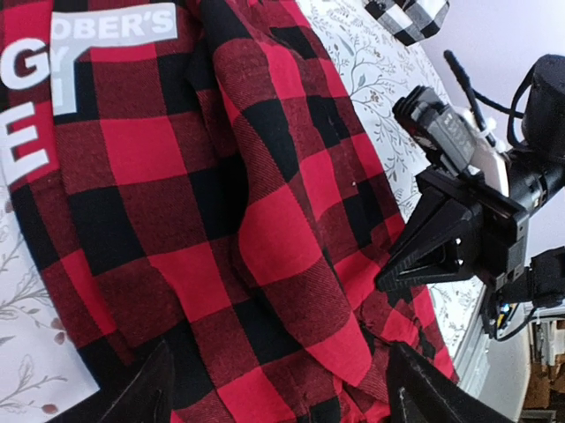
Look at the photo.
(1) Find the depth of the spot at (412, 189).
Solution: approx. 0.306 m
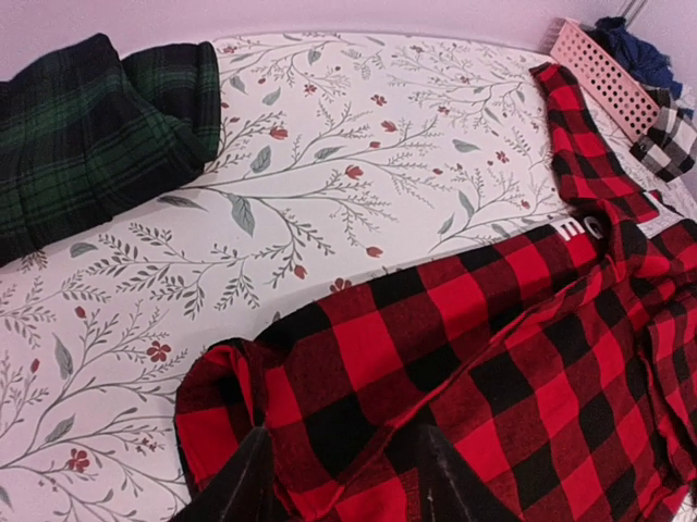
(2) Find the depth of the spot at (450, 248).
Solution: approx. 0.287 m
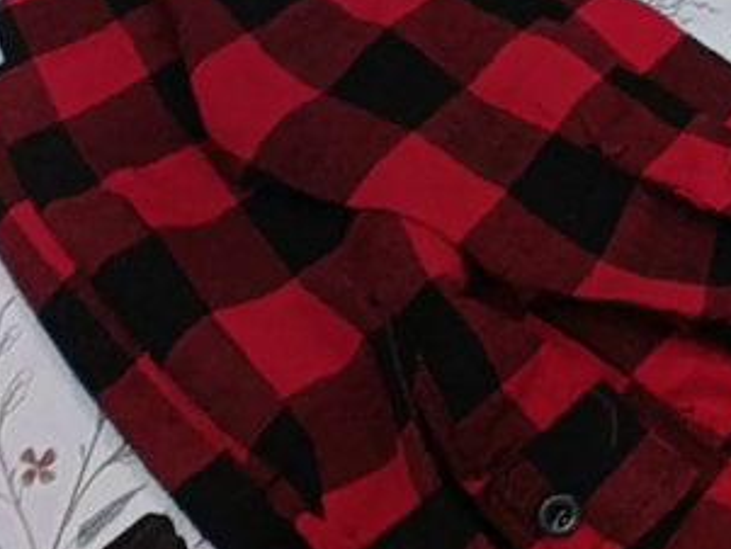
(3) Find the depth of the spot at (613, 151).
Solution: approx. 0.278 m
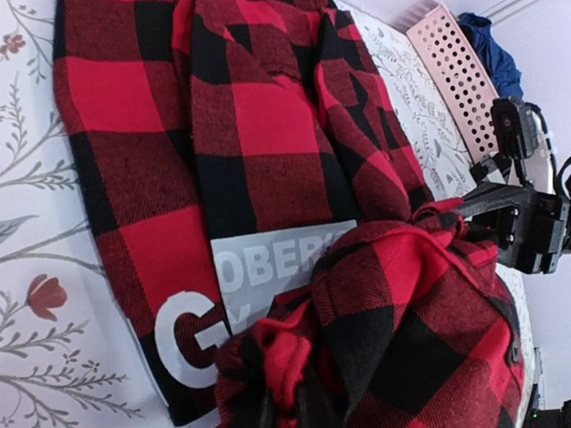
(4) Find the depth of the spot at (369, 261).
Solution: approx. 0.115 m
